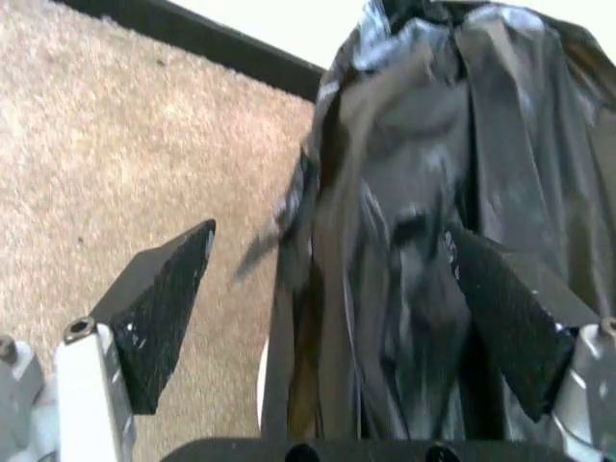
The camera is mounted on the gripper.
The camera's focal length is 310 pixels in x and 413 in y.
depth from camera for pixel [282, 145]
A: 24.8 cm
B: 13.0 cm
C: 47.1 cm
C
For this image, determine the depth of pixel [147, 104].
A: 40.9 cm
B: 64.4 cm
A
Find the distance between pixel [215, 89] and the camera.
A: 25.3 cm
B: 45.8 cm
B
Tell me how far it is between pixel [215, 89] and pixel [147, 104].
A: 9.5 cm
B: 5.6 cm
A
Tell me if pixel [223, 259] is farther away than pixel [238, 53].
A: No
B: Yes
A
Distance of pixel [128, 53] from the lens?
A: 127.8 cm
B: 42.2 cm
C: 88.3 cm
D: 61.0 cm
B
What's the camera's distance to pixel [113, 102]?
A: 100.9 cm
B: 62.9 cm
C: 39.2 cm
C
